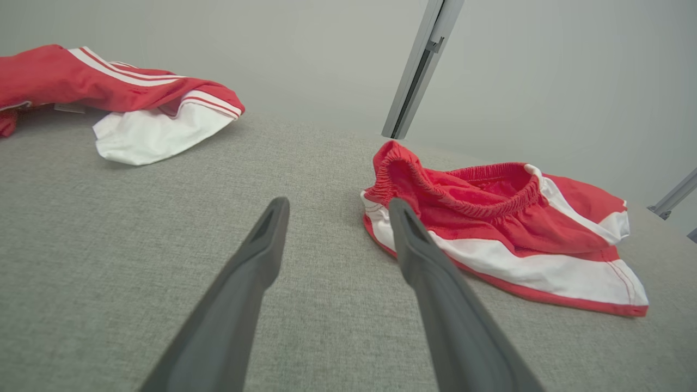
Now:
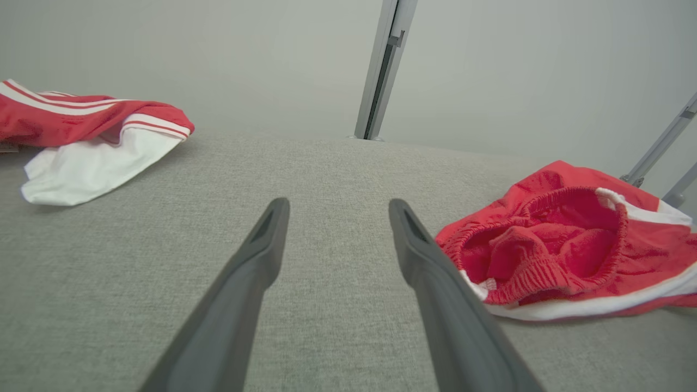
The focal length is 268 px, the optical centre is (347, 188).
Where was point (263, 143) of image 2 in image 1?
[303, 131]
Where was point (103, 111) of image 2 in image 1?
[166, 85]
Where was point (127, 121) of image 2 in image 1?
[187, 96]
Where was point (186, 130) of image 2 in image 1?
[238, 111]
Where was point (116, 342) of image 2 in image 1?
[179, 284]
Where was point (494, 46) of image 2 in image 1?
[531, 60]
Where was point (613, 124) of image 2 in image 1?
[644, 152]
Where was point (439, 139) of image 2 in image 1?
[464, 147]
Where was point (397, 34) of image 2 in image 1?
[436, 40]
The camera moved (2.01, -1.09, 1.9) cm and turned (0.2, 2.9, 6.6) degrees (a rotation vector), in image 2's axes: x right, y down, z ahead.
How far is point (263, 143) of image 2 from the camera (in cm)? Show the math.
Same point in image 1: (303, 131)
Lens distortion: small
With the camera's turn undone = (303, 131) rotated by (-0.2, -2.9, -6.6) degrees = (283, 138)
Disparity in x = 283 − 263 = 20 px
Pixels from centre = 283 − 347 = -64 px
Depth = (focal length × move right − pixels from centre × move ahead) / disparity = (268 × 2.01 − (-64) × 1.9) / 20 = (538.68 − (-121.6)) / 20 = 660.28 / 20 = 33.0 cm
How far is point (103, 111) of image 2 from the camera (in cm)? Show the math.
Same point in image 1: (166, 85)
Lens distortion: too large to triangulate
Depth by eye ≈ 25.3 cm
